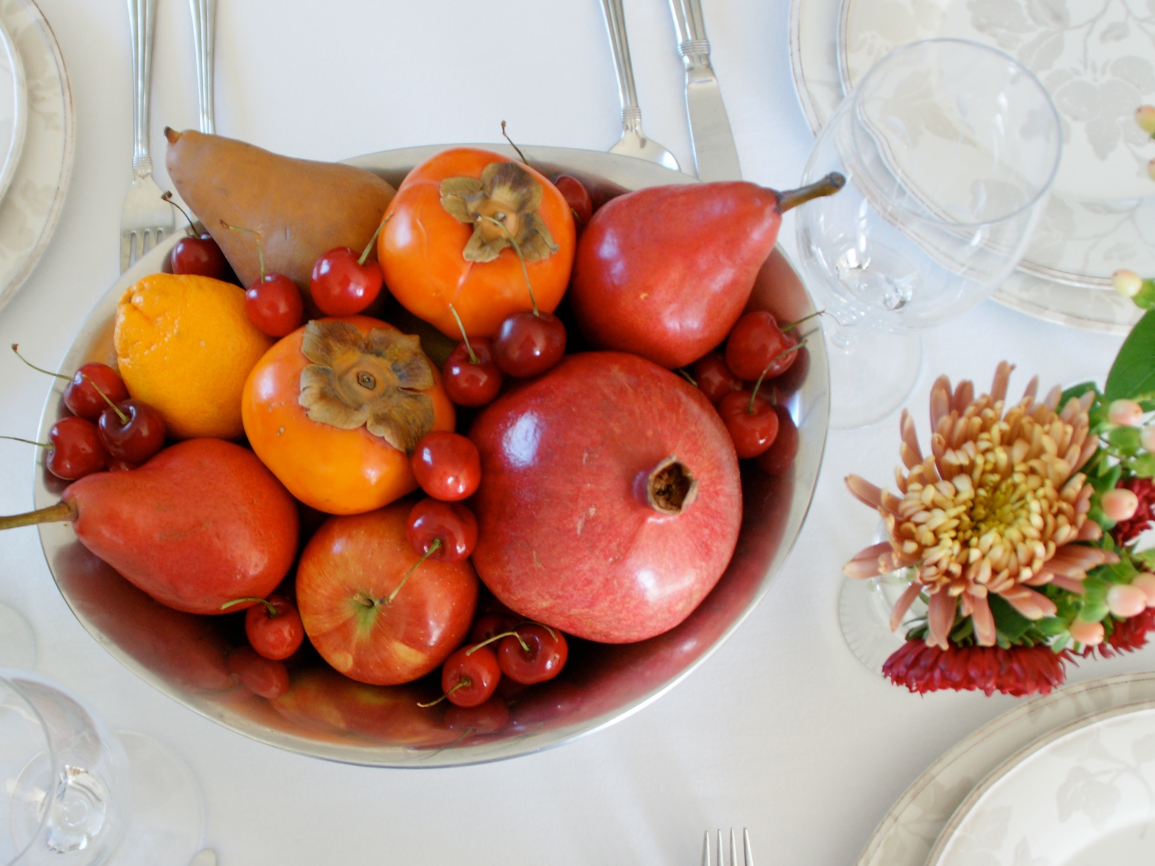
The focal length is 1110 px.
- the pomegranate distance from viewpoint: 14.3 in
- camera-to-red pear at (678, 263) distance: 15.1 in
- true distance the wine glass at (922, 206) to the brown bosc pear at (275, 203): 9.6 in
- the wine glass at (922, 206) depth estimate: 16.5 in
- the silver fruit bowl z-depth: 16.1 in
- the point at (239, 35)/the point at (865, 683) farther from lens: the point at (239, 35)
